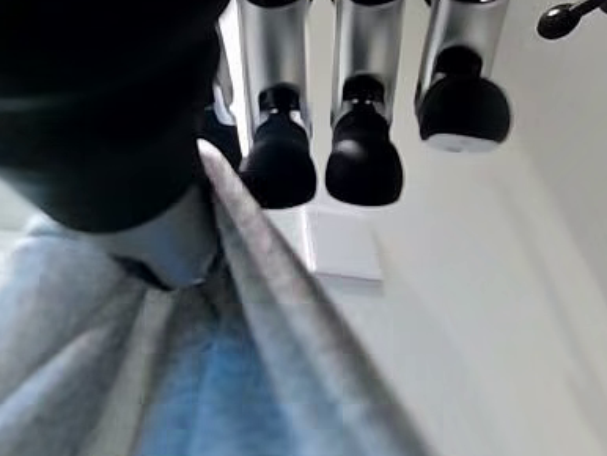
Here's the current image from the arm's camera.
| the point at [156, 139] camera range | 65 millimeters |
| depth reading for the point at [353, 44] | 129 millimeters |
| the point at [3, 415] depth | 77 millimeters |
